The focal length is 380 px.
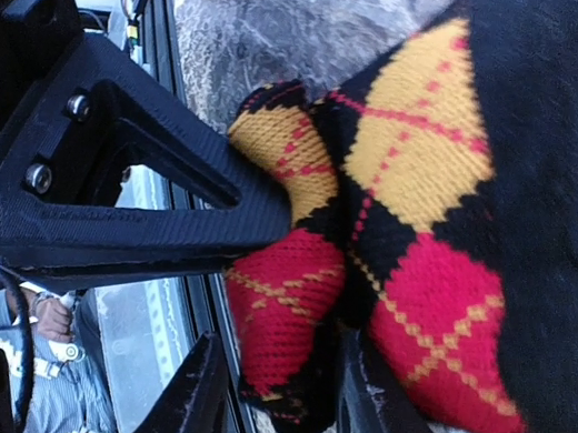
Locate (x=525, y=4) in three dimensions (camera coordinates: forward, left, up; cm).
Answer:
(5.1, -4.2, 3.7)

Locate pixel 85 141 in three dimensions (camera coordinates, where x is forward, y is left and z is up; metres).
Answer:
(0.089, 0.053, 0.020)

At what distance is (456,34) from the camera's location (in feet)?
0.20

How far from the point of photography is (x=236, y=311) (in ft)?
0.28

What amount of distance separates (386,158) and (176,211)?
4.6 cm

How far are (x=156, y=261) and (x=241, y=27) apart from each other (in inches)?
4.31

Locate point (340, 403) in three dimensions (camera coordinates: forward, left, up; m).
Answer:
(0.083, -0.013, -0.045)

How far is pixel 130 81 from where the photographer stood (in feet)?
0.29

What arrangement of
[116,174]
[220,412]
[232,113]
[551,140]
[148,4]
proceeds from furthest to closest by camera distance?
[148,4]
[232,113]
[116,174]
[220,412]
[551,140]

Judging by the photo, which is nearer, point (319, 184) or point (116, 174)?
point (319, 184)

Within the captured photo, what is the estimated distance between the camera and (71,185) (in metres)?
0.09

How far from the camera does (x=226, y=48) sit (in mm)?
161

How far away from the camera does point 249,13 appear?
0.14 meters

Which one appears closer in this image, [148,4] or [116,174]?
[116,174]

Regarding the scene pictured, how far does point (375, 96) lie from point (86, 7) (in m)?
0.74

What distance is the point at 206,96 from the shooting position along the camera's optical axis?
17.9cm

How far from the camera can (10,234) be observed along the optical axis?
2.57 inches

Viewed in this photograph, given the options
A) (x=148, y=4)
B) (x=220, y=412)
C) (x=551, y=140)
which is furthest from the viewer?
(x=148, y=4)

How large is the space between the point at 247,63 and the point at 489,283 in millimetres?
124

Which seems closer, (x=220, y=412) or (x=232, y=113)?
(x=220, y=412)

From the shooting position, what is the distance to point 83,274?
90 mm
